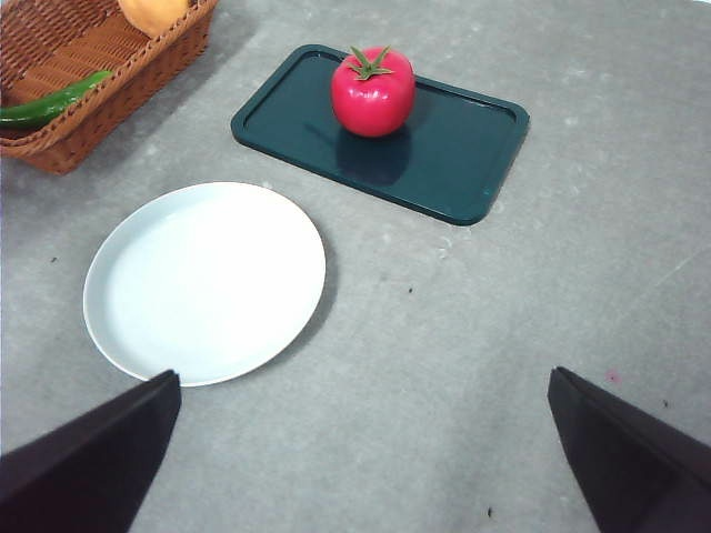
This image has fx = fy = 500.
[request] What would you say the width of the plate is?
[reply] It's about 18.3 cm across.
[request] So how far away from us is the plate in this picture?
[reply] 40.2 cm or so.
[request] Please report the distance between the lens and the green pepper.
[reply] Its depth is about 46.5 cm.
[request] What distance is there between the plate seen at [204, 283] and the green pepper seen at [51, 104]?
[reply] Somewhere around 23.8 cm.
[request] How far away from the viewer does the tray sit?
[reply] The camera is 47.4 cm from the tray.
